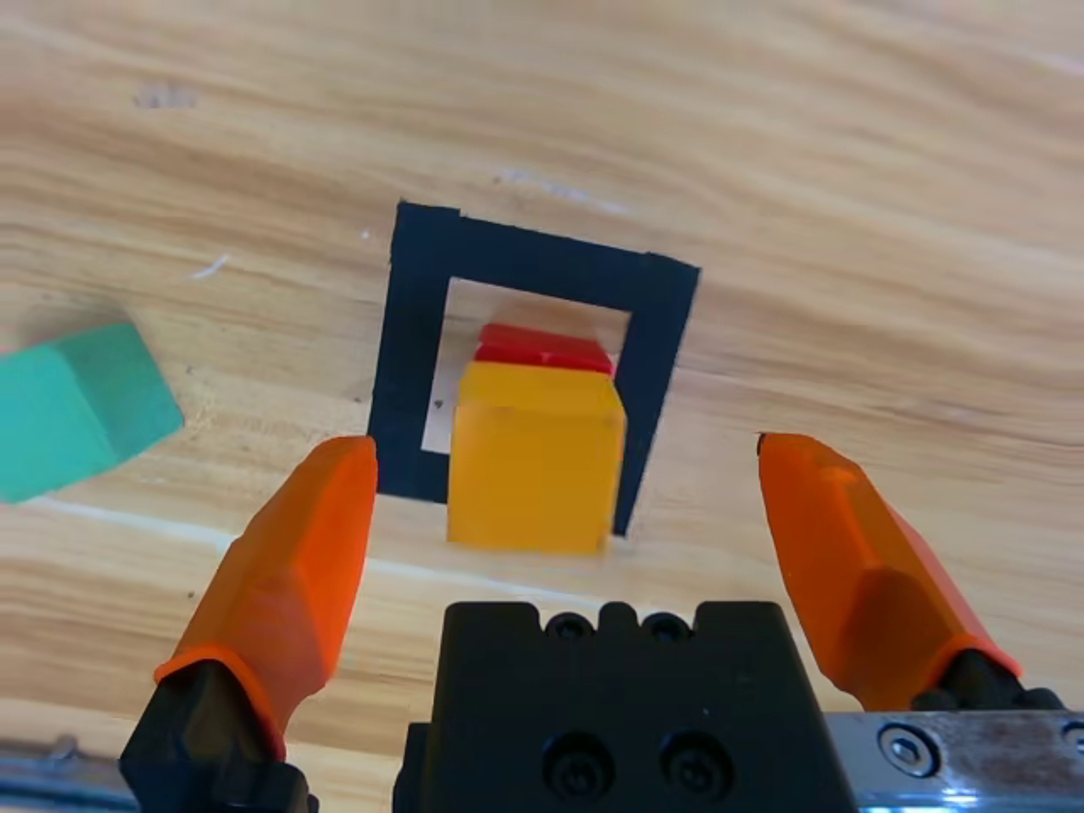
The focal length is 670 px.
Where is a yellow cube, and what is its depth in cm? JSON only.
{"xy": [539, 431], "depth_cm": 15.5}
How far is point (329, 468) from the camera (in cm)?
12.1
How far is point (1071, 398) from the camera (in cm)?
24.1
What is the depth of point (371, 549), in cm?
25.1
